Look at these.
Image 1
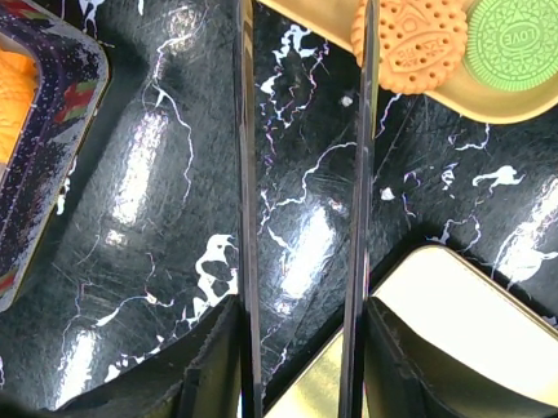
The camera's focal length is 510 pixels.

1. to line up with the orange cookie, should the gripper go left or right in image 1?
right
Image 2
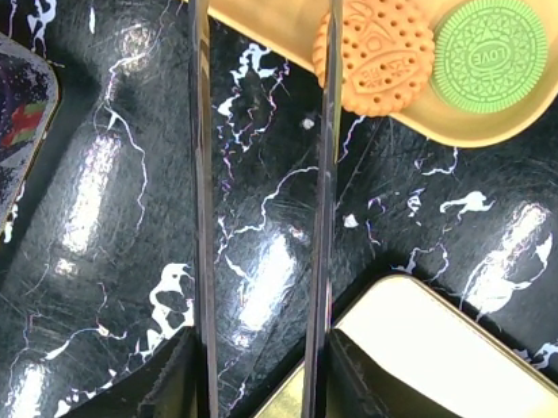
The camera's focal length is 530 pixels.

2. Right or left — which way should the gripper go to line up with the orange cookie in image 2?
right
